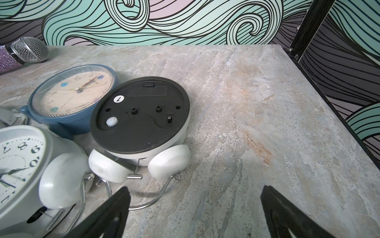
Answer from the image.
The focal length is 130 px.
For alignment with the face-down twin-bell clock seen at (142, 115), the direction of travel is left.
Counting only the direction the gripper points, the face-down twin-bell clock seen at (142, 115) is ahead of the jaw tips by 87 millimeters.
